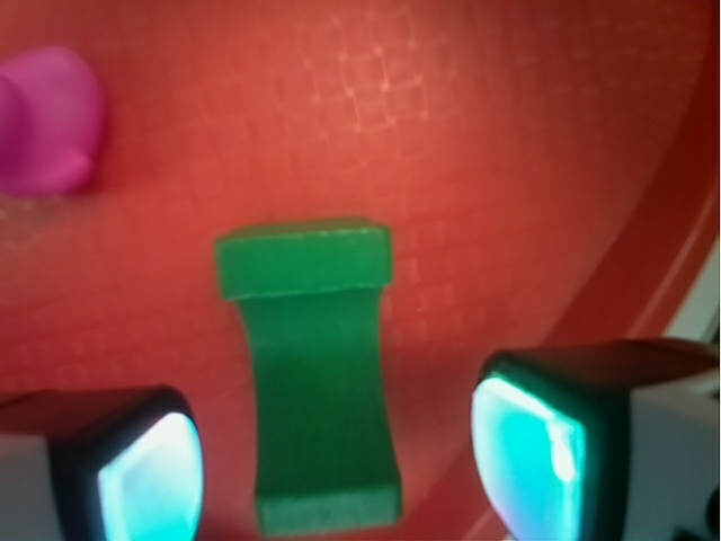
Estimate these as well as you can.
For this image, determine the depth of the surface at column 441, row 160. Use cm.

Approx. 11.6 cm.

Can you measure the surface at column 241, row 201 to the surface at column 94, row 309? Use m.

Approx. 0.058 m.

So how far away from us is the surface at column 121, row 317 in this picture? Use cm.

Approx. 11.4 cm.

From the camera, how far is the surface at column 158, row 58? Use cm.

Approx. 10.4 cm.

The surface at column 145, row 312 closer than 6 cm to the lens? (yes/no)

No.

